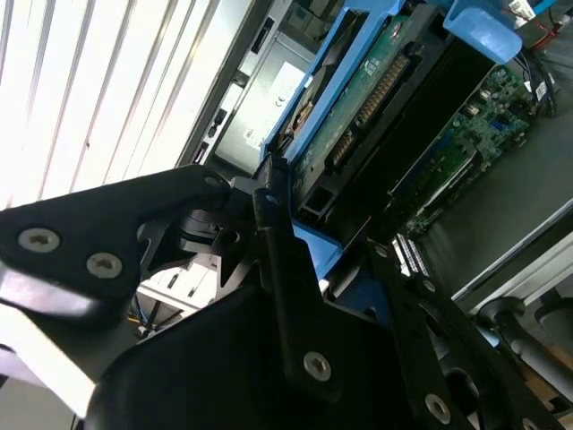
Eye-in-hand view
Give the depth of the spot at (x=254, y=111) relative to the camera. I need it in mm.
around 302 millimetres
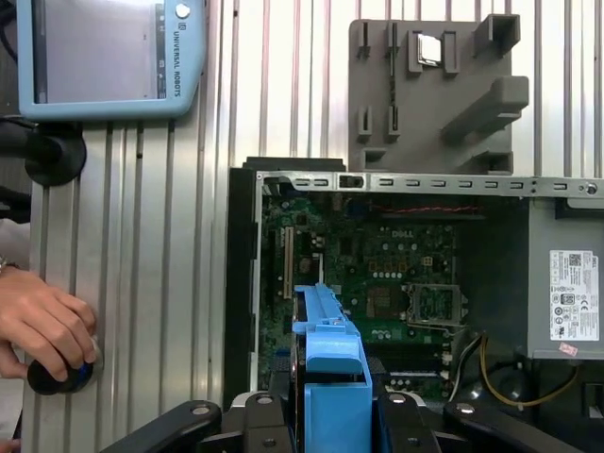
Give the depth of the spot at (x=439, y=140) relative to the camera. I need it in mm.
around 477 millimetres
